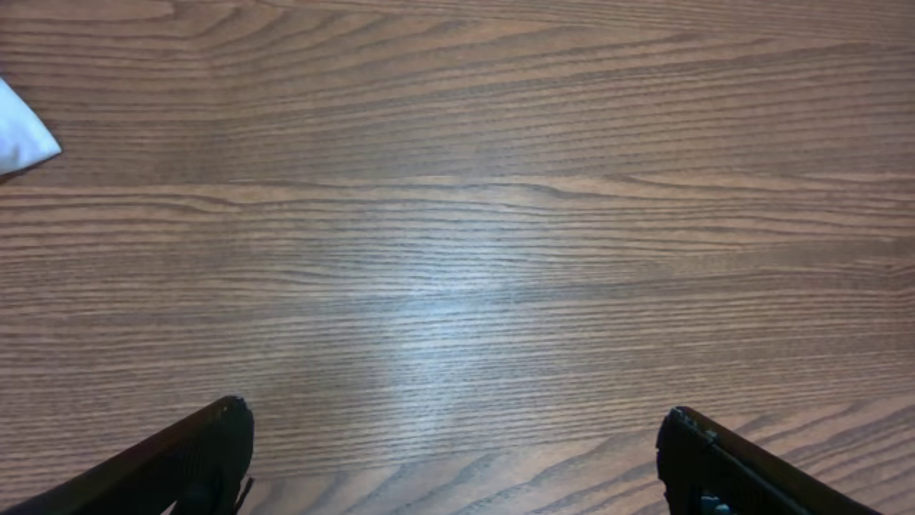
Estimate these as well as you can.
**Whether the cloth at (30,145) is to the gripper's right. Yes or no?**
No.

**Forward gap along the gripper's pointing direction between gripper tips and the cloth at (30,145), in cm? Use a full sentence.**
Ignoring sideways offset, the cloth at (30,145) is ahead of the fingertips along the tool axis by 16.9 centimetres.

